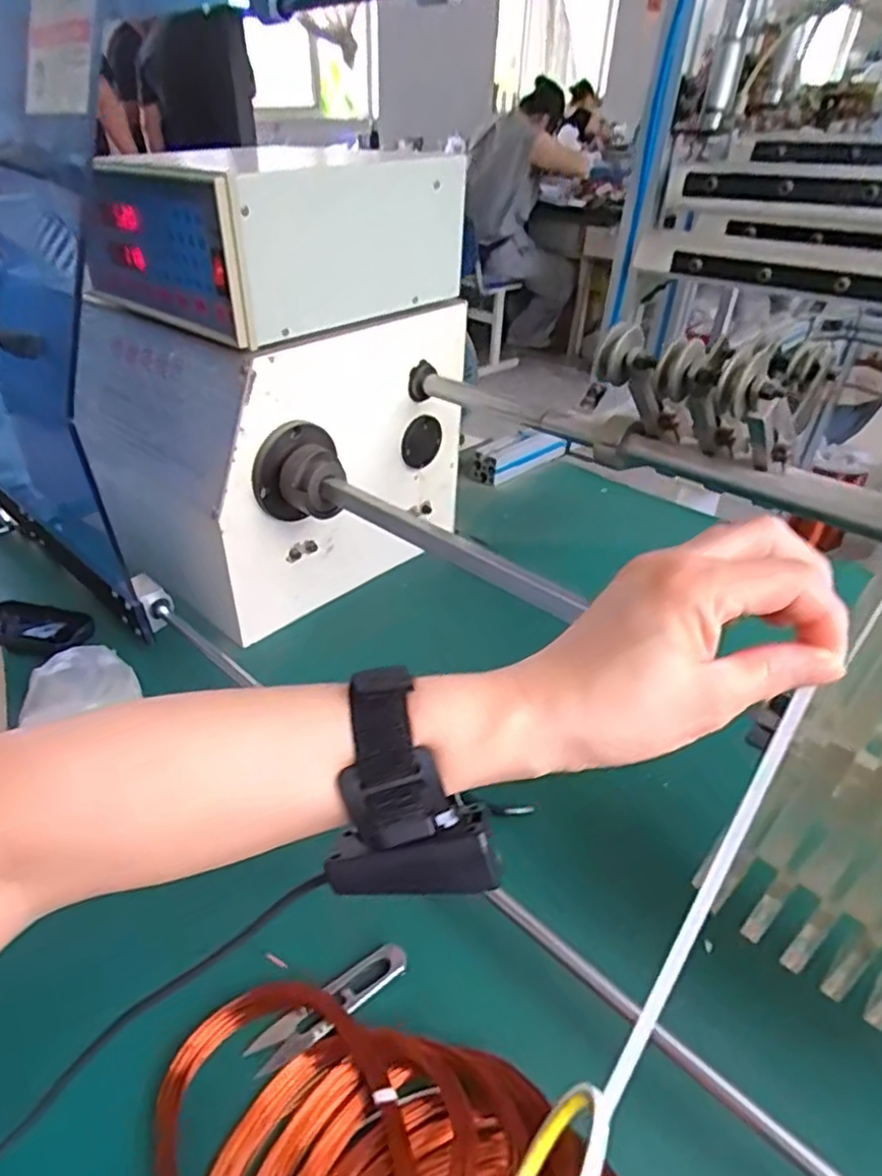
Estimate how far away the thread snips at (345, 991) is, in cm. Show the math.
Opposite edges: (244, 1057), (401, 948)
Real span ≈ 11.1 cm
Span in pixels = sqrt((401 - 244)^2 + (1057 - 948)^2) = 191 px
Focal length ≈ 670 px
Distance from the camera = focal length * real span / span in pixels = 670 * 11.1 / 191 = 38.9 cm
